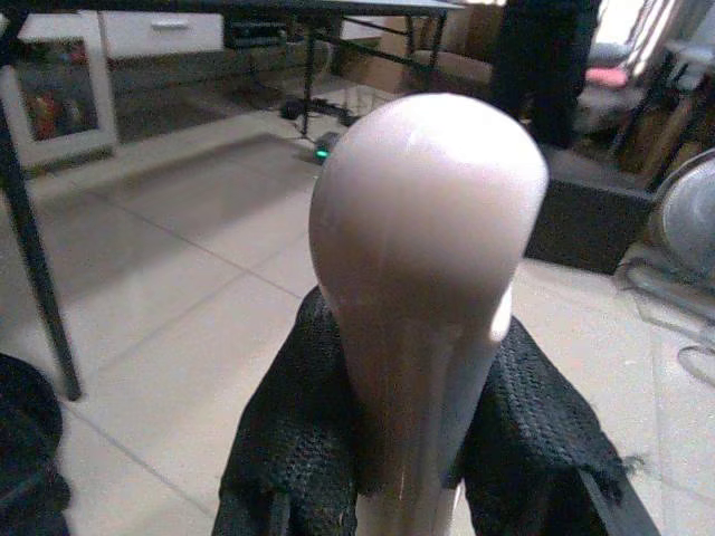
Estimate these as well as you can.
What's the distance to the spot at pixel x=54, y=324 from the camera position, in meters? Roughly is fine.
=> about 0.75 meters
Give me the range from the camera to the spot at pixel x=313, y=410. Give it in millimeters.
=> about 59 millimeters
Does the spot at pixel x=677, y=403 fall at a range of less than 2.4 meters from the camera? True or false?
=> true
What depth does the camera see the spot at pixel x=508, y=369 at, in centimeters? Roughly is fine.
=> about 6 centimeters
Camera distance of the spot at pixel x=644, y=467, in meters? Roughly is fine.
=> about 0.87 meters
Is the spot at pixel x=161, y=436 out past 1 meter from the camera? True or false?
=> false
